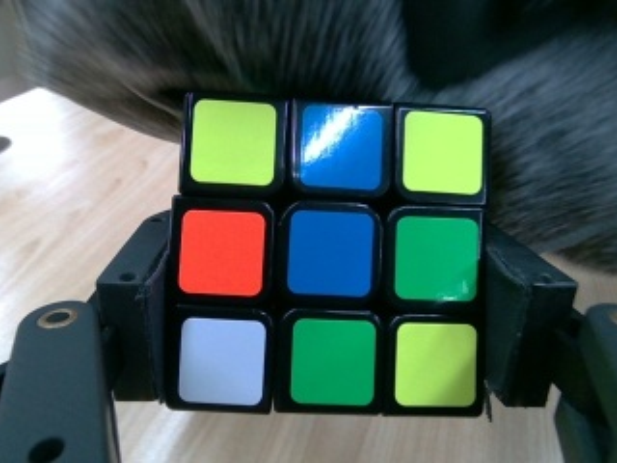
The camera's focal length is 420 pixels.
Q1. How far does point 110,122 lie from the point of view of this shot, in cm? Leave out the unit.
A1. 41

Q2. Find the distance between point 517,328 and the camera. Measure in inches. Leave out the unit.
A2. 3

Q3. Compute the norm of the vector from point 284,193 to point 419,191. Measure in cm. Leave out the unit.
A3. 3

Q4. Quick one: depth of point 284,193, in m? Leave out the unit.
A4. 0.09

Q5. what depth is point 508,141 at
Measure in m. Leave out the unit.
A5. 0.11

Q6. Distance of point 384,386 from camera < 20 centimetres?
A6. yes

